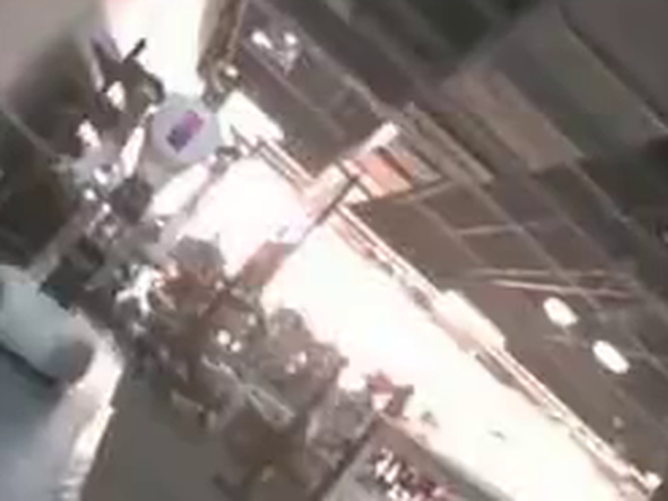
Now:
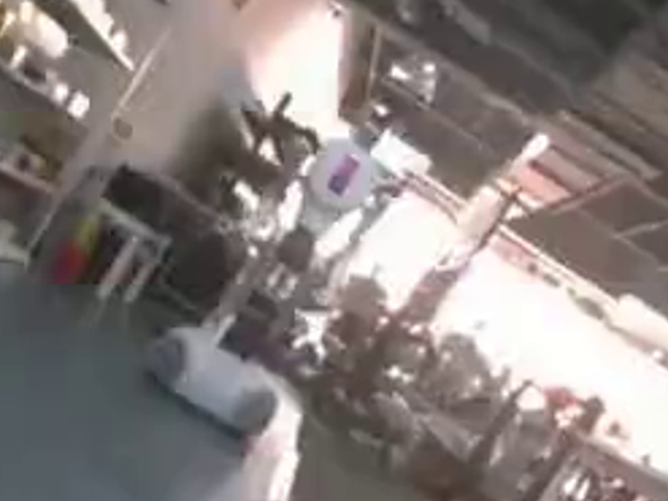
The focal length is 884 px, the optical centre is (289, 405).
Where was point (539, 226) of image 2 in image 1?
[380, 213]
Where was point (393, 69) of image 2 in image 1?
[255, 34]
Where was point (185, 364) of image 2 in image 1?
[0, 303]
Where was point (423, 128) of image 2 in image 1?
[277, 99]
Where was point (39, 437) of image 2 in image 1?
out of view
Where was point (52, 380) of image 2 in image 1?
out of view
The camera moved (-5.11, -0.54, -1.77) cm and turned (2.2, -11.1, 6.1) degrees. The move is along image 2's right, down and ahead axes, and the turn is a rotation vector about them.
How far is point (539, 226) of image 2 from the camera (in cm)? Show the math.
Match in image 1: (380, 213)
Lens distortion: small
Without the rotation = (380, 213) rotated by (-2.2, 11.1, -6.1) degrees = (537, 224)
Parallax in x = 537 − 539 = -2 px, too small to triangulate
Depth by eye ≈ 572.3 cm
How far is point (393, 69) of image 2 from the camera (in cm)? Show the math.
Match in image 1: (255, 34)
Lens distortion: small
Without the rotation = (255, 34) rotated by (-2.2, 11.1, -6.1) degrees = (389, 67)
Parallax in x = 389 − 393 = -4 px, too small to triangulate
Depth by eye ≈ 577.8 cm
